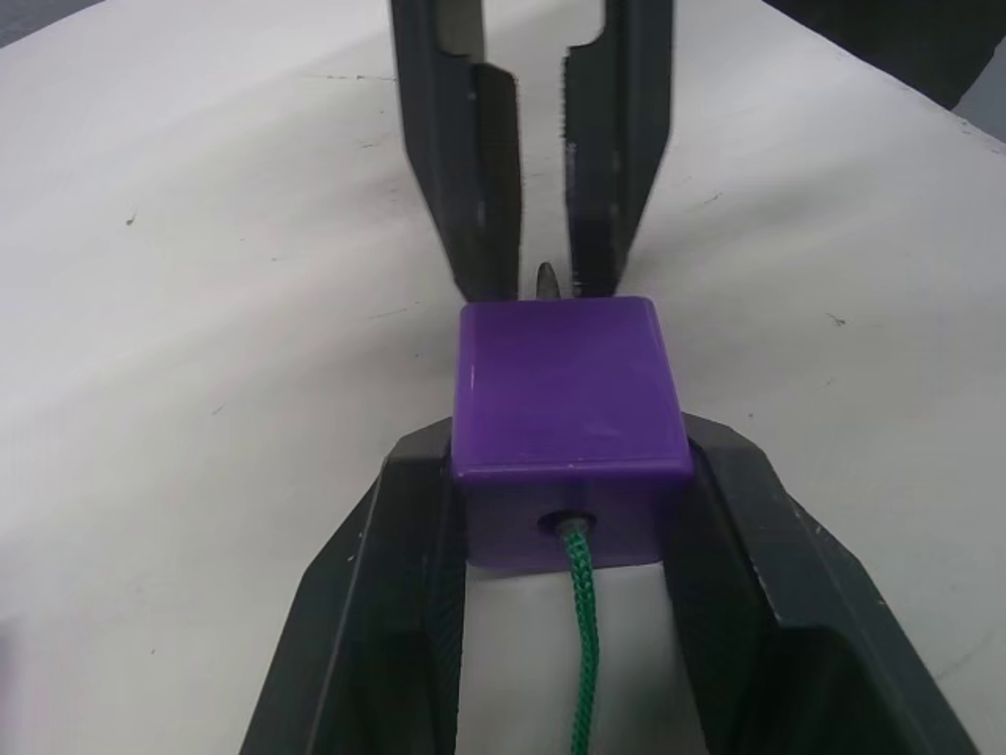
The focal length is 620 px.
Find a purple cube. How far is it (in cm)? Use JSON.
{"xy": [569, 427], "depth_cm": 7.6}
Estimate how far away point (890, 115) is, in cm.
13.4
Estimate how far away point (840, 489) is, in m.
0.091
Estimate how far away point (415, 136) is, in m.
0.094
